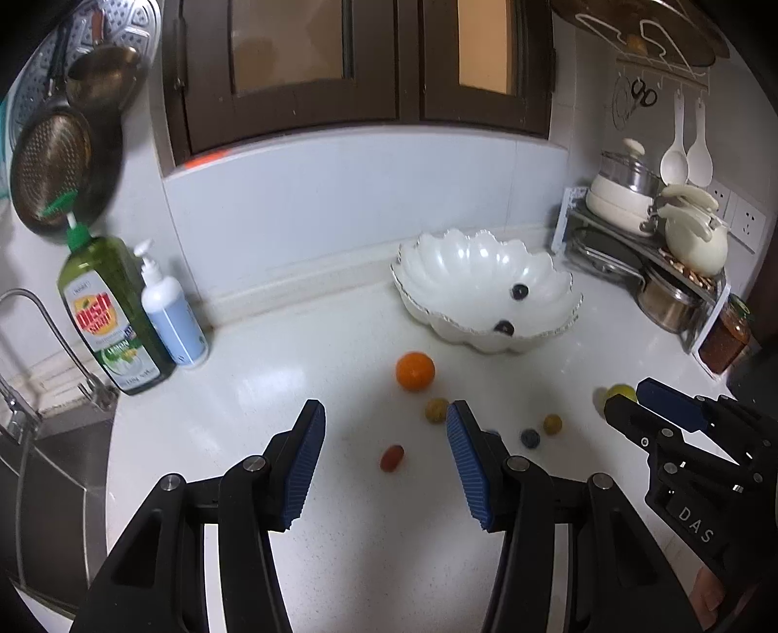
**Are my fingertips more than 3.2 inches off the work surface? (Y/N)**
Y

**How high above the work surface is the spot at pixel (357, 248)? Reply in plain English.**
Its height is 2.5 inches.

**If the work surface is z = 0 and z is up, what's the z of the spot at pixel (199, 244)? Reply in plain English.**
Its height is 5.4 inches.

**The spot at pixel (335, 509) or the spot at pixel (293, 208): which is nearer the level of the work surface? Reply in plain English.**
It's the spot at pixel (335, 509).

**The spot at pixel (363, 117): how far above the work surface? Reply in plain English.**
Its height is 10.7 inches.

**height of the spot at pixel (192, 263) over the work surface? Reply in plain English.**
It's 4.4 inches up.

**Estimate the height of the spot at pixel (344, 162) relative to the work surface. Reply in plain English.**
It's 8.1 inches up.

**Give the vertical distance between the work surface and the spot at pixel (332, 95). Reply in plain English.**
Its height is 12.3 inches.

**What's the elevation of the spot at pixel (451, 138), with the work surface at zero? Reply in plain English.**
Its height is 9.4 inches.

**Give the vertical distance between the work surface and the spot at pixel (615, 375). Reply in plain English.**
Its height is 0.0 inches.

